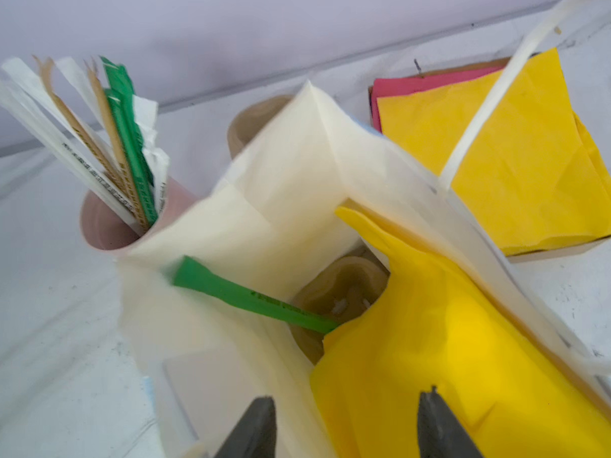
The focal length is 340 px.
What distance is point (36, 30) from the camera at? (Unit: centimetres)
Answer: approximately 44.0 centimetres
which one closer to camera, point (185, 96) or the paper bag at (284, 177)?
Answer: the paper bag at (284, 177)
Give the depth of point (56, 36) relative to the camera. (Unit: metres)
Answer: approximately 0.447 metres
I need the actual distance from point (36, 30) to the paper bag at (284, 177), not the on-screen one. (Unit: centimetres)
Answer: approximately 46.0 centimetres
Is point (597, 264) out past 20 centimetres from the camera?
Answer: yes
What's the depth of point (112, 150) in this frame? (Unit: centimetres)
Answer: approximately 34.6 centimetres
